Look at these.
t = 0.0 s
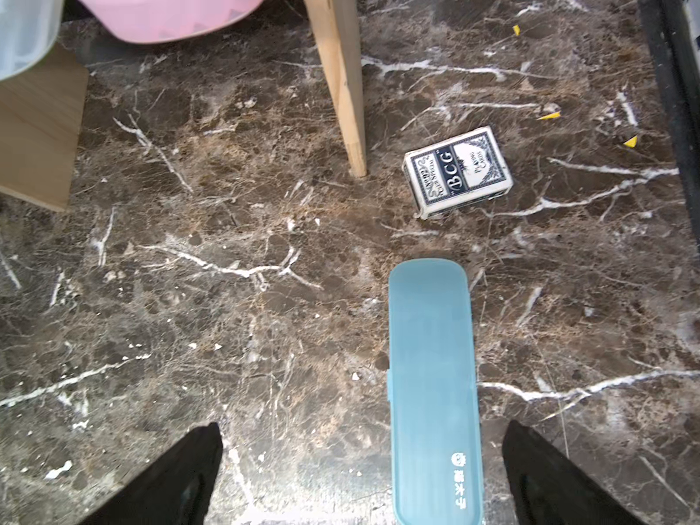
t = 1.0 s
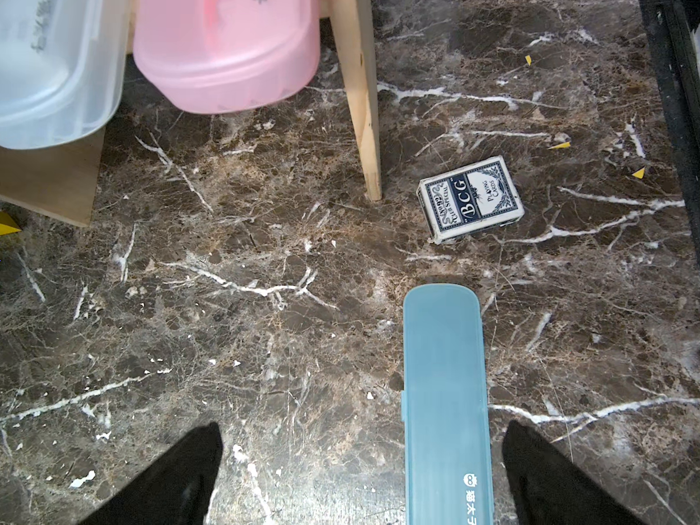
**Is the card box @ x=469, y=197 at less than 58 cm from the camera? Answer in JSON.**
{"value": true}

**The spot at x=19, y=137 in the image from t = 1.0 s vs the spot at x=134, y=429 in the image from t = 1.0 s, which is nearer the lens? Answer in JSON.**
{"value": "spot at x=19, y=137 in the image from t = 1.0 s"}

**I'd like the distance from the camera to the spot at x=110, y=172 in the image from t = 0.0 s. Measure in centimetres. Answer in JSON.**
{"value_cm": 38.8}

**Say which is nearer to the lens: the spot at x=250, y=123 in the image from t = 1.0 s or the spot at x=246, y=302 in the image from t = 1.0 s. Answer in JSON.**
{"value": "spot at x=246, y=302 in the image from t = 1.0 s"}

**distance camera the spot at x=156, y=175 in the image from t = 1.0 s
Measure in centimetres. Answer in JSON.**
{"value_cm": 39.8}

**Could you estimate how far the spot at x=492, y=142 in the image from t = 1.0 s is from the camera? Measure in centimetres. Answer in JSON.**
{"value_cm": 33.4}

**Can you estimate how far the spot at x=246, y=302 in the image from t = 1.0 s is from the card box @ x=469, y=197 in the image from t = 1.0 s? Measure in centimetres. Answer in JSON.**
{"value_cm": 26.6}

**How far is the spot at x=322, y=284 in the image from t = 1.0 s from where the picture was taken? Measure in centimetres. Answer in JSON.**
{"value_cm": 32.9}

